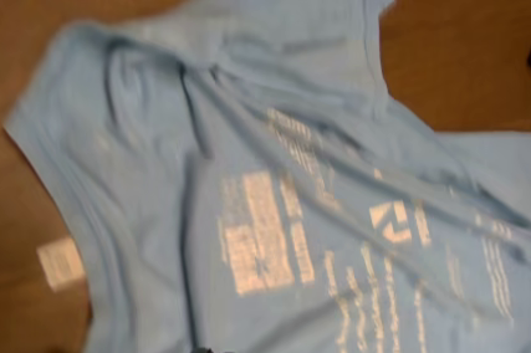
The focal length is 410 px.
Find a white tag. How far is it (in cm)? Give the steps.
Pixel: (59, 255)
Edge pixels: (54, 243), (69, 285)
Size in pixels = sqrt((69 - 54)**2 + (285 - 243)**2) = 45 px
Real size ~ 2.8 cm
Depth = focal length * real size / size in pixels = 410 * 2.8 / 45 = 25.5 cm
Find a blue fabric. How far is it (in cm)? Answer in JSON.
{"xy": [323, 240], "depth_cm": 33.2}
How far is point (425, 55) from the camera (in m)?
0.39
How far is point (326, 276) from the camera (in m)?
0.33
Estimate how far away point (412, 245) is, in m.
0.37
